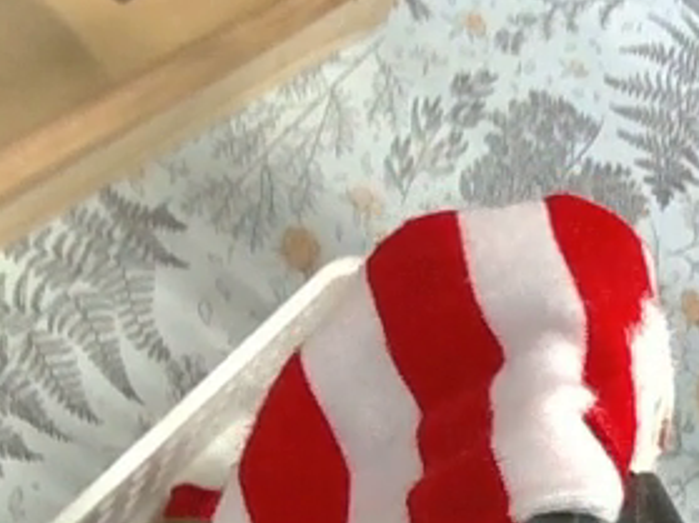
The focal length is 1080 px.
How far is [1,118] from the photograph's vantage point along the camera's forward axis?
1.668ft

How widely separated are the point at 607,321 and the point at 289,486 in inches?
2.18

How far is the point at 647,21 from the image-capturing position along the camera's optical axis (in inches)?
26.69

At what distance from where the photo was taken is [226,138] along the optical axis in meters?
0.55

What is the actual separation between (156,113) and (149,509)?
0.534 ft

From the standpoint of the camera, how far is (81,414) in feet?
1.53

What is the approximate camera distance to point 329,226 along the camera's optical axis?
0.54 meters

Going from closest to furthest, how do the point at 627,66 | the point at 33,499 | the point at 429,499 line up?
the point at 429,499 → the point at 33,499 → the point at 627,66

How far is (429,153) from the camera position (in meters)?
0.58

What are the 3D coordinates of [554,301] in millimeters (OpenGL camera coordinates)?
(28, -5, -146)

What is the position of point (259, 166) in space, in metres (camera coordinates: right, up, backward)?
(-0.039, 0.044, -0.543)

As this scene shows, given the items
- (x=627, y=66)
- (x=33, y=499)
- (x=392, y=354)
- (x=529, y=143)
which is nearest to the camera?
(x=392, y=354)

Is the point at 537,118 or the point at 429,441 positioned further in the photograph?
the point at 537,118

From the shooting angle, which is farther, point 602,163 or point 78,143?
point 602,163

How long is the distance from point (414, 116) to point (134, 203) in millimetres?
153

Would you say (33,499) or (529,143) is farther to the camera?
(529,143)

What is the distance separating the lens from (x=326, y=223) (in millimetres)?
538

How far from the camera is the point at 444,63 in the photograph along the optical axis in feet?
1.99

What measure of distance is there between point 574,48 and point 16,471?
387 millimetres

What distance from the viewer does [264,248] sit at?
1.716 feet

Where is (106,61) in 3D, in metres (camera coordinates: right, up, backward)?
(-0.104, 0.089, -0.537)

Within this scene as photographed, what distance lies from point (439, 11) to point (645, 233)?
171 millimetres

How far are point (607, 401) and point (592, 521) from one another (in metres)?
0.02
